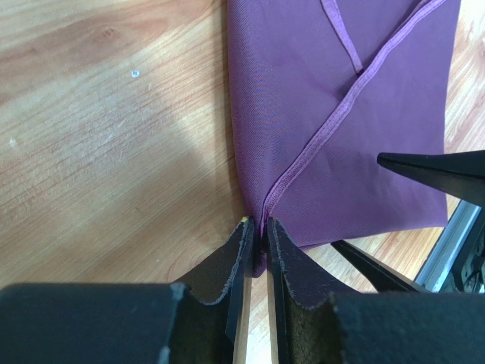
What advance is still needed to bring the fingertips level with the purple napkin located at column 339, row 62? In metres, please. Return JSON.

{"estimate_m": 0.103}

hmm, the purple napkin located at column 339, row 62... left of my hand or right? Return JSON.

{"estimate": "right"}

